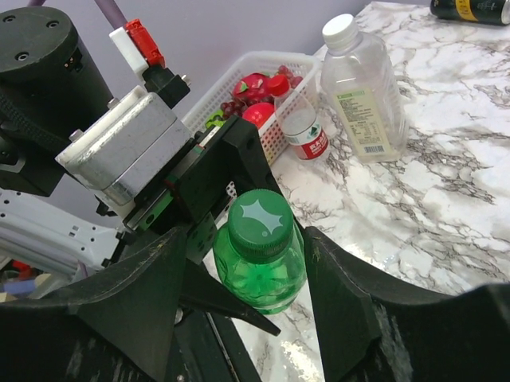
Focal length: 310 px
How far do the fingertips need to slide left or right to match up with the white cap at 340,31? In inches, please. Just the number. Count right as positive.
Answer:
4.1
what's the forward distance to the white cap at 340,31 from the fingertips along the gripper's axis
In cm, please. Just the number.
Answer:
29.3
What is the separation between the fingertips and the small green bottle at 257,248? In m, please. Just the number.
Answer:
0.016
